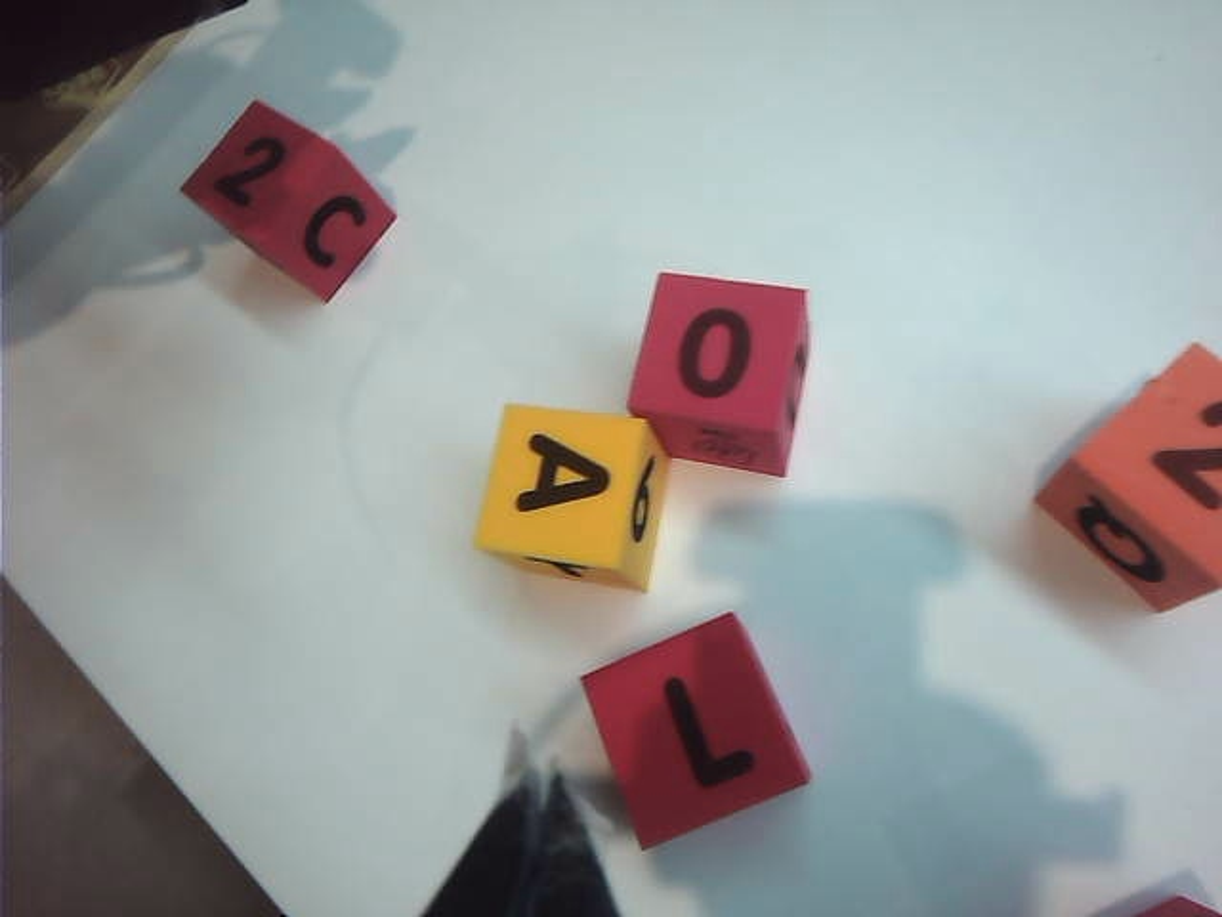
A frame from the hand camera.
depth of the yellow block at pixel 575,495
27.8 cm.

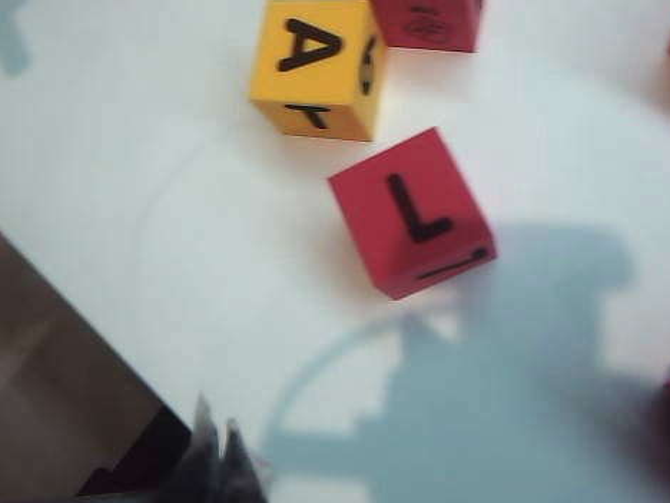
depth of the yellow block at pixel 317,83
28.8 cm.

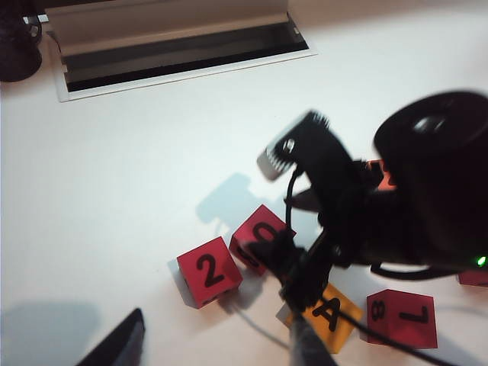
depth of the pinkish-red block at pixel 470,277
41.4 cm.

